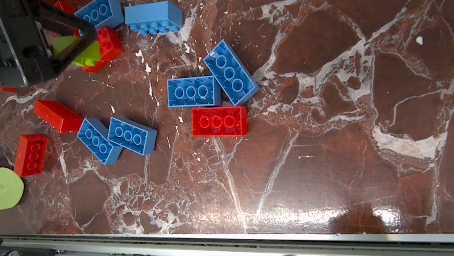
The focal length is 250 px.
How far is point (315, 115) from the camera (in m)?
0.272
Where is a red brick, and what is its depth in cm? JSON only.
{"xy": [219, 121], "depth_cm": 29.3}
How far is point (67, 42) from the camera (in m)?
0.268
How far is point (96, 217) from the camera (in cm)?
39.8
